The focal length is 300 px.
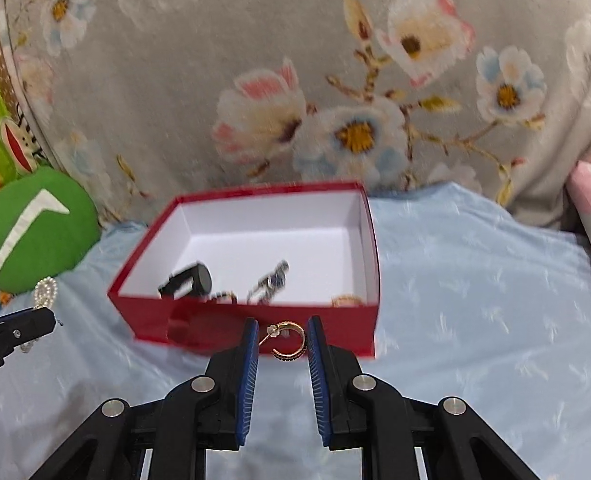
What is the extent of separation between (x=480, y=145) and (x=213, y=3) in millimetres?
527

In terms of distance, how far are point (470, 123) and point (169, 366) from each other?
0.614 meters

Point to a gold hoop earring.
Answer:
(288,340)

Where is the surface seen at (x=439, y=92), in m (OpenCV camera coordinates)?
(0.248, -0.254, 0.425)

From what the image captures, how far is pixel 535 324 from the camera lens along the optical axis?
305 millimetres

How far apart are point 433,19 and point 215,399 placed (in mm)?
538

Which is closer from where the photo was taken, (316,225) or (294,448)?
(294,448)

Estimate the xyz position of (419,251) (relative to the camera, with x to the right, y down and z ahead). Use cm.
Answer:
(20.0, 1.7, 45.3)

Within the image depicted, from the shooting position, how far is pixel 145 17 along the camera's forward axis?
0.348 meters

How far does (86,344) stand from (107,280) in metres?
0.160

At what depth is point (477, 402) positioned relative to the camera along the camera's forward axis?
9.31 inches

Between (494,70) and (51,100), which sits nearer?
(494,70)

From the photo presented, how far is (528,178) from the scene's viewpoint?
449mm

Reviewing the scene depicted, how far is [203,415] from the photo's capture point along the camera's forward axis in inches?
2.55

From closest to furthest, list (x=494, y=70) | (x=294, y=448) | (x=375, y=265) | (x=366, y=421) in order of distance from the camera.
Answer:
(x=366, y=421)
(x=294, y=448)
(x=375, y=265)
(x=494, y=70)

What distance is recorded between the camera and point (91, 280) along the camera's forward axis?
48.7 centimetres

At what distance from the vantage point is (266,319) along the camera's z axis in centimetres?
29.3

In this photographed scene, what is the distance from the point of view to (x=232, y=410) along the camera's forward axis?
0.067 m
